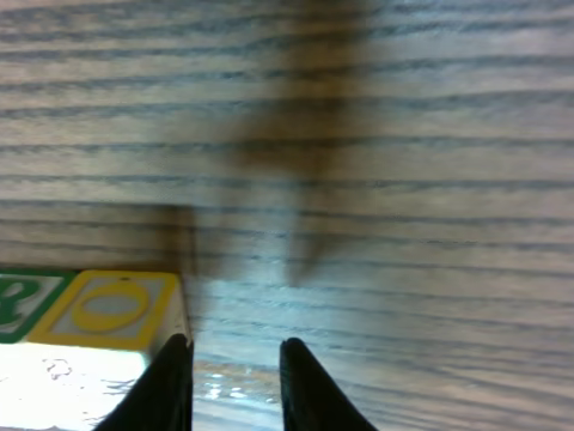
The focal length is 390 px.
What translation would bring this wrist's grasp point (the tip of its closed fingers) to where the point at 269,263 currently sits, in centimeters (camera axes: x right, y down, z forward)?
(0.5, -2.1, 1.2)

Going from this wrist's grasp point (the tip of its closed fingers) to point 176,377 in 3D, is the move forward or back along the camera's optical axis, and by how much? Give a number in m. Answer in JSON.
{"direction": "back", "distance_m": 0.023}

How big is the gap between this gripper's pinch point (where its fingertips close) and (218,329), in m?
0.026

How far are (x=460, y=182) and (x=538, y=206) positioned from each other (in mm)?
19

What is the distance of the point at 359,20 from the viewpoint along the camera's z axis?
0.080m

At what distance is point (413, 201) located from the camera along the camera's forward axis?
9.7 cm

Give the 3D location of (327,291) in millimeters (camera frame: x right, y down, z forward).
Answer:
(11, 21, 110)

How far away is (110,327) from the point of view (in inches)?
3.55

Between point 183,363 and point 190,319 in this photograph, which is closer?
point 183,363

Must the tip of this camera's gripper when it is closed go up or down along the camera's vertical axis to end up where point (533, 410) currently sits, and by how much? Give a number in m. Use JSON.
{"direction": "down", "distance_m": 0.025}

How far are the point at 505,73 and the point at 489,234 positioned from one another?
3.8cm

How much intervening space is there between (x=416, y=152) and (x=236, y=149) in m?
0.042

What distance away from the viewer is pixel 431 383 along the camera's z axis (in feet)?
0.407

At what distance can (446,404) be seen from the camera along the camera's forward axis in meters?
0.128

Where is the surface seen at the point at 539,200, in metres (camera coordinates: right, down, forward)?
(0.058, -0.003, 0.096)

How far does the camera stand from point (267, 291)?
0.110m

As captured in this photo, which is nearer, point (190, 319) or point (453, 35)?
point (453, 35)

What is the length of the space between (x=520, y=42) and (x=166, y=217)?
0.287ft

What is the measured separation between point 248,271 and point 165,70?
2.20 inches

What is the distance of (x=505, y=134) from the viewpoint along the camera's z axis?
8.9 centimetres

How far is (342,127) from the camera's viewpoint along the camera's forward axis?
0.293 ft

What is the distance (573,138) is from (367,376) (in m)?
0.083

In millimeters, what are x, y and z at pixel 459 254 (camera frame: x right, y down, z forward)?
(44, 10, 103)

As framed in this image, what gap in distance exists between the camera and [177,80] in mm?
85

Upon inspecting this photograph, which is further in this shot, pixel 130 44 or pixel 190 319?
pixel 190 319
